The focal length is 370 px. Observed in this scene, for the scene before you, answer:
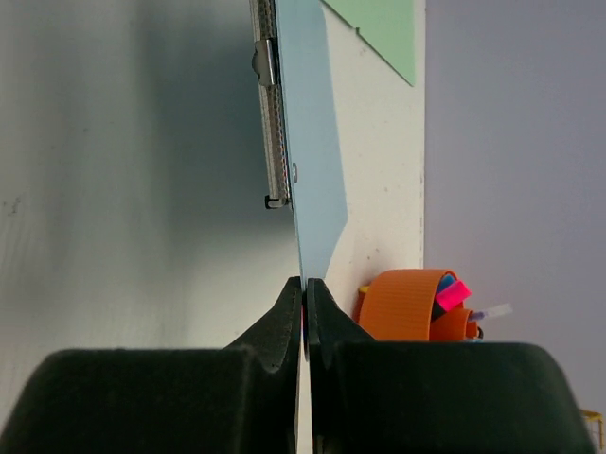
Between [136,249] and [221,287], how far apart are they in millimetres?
72

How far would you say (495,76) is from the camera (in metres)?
0.610

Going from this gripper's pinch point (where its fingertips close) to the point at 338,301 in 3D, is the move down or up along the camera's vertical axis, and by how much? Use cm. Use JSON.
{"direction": "down", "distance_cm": 5.6}

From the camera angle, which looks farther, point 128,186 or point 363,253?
point 363,253

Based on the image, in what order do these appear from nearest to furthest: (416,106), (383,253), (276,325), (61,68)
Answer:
1. (276,325)
2. (61,68)
3. (383,253)
4. (416,106)

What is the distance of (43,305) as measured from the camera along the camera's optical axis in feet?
0.601

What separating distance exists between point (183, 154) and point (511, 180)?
0.520m

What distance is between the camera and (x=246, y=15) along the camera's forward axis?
30.6cm

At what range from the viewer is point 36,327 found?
0.181 metres

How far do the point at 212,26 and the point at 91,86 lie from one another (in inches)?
4.44

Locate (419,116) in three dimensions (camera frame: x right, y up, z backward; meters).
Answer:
(0.196, 0.197, -0.647)

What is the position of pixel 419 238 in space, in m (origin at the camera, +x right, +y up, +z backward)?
(0.190, -0.016, -0.629)

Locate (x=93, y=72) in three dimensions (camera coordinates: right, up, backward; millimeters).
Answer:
(-120, 88, -206)

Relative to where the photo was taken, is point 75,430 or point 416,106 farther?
point 416,106

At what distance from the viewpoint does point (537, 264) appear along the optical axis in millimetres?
546

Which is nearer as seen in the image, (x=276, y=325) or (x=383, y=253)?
(x=276, y=325)

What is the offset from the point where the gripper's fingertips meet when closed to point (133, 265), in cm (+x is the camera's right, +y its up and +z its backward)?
(-10.2, 0.2, -7.3)

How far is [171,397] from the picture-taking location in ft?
0.103

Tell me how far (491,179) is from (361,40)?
0.998 ft

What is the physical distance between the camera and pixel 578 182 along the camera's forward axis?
52.9cm

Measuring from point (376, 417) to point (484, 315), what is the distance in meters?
0.437

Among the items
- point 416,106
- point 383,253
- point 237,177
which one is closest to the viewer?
point 237,177

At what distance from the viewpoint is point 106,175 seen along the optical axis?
211mm

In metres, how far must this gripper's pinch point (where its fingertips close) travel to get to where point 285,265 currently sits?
0.191

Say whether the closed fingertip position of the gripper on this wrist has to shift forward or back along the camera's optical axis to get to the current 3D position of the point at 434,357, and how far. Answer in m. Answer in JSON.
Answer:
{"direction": "back", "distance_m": 0.115}

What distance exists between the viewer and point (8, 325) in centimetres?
17.2

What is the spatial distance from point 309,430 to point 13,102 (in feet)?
0.672
